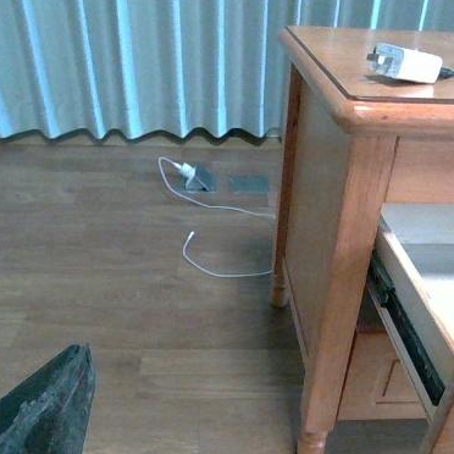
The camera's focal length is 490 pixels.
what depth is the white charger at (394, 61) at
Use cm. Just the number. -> 39.4
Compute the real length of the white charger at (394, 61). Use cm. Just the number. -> 6.4
